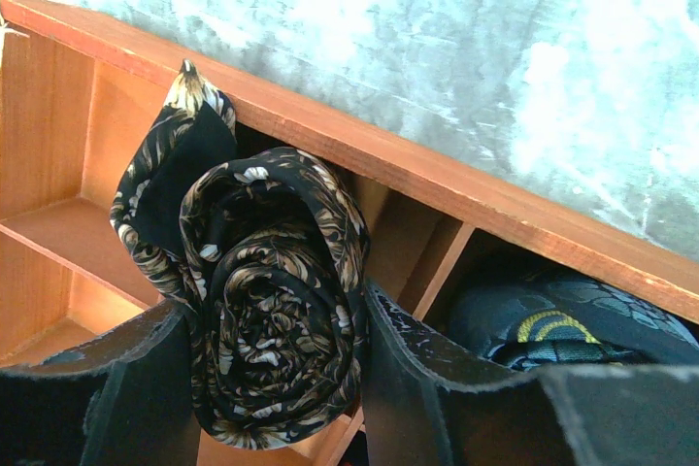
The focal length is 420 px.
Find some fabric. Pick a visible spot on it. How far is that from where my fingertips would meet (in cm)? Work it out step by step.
Where the fingertips would meet: pixel (289, 284), depth ≈ 14.9 cm
Fabric: pixel (240, 228), depth ≈ 11.0 cm
Forward = object depth − fingertip depth = 11.0 − 14.9 = -3.9 cm
Right of the fingertips ≈ -1.1 cm
Down from the fingertips ≈ -1.9 cm
Total distance = √(forward² + right² + down²) = √((-3.9)² + (-1.1)² + (-1.9)²) = 4.5 cm
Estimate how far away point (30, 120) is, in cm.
14.7
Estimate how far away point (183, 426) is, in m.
0.097
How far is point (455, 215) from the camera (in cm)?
10.7
